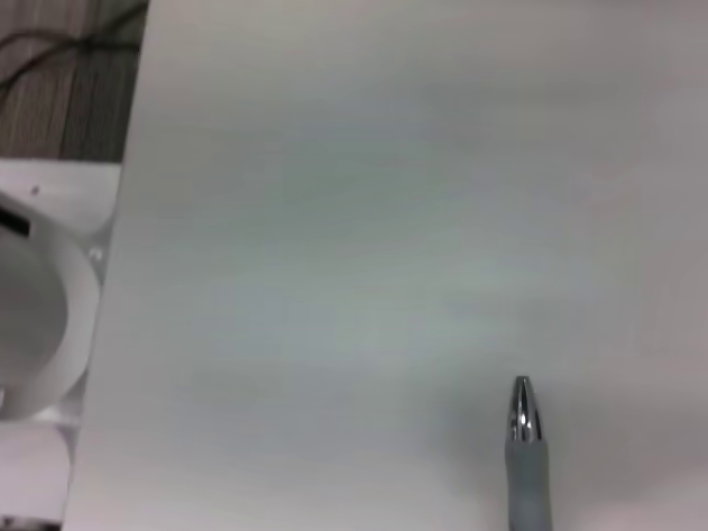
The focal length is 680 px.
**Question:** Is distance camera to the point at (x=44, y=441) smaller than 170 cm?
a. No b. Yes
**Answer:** b.

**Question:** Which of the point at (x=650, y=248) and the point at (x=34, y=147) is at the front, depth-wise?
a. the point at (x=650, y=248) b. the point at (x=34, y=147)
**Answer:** a.

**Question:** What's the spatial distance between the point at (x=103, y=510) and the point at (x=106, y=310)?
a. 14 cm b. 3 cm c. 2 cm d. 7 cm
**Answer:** d.

